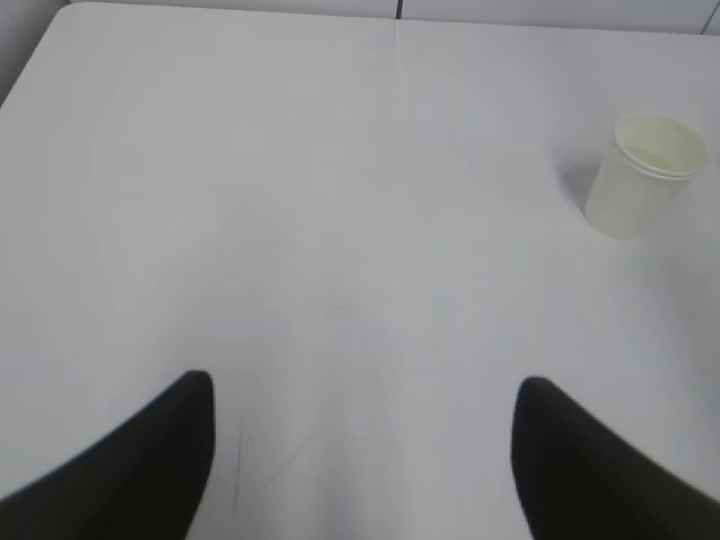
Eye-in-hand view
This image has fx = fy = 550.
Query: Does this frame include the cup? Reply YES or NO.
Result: YES
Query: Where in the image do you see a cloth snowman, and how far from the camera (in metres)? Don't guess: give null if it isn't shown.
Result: null
